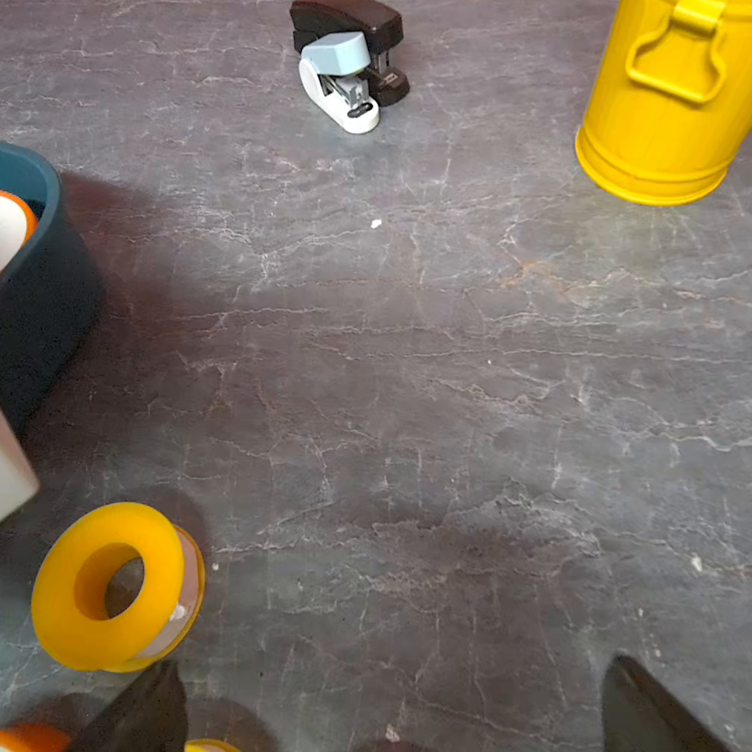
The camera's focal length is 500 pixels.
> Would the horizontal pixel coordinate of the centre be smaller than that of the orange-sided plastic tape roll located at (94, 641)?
No
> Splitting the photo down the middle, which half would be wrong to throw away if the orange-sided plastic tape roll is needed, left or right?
Left
